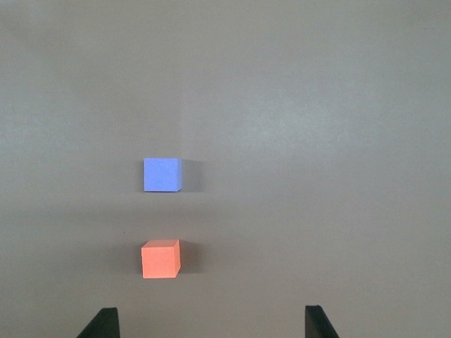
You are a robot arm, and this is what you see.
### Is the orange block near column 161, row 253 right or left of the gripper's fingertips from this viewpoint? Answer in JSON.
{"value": "left"}

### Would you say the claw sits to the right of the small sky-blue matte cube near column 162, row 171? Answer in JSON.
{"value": true}

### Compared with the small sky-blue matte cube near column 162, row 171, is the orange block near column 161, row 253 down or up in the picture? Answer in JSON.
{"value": "down"}

